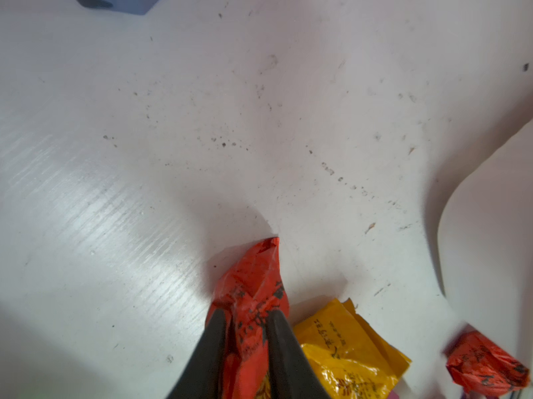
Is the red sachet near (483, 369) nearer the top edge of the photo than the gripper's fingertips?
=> no
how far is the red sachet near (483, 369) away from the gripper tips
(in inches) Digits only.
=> 10.4
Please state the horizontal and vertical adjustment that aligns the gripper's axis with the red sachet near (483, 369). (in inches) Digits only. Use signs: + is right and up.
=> (8.6, -5.4)
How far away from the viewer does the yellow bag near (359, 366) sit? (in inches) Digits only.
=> 5.1
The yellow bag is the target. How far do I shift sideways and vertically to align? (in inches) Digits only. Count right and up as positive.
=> (2.6, -2.0)
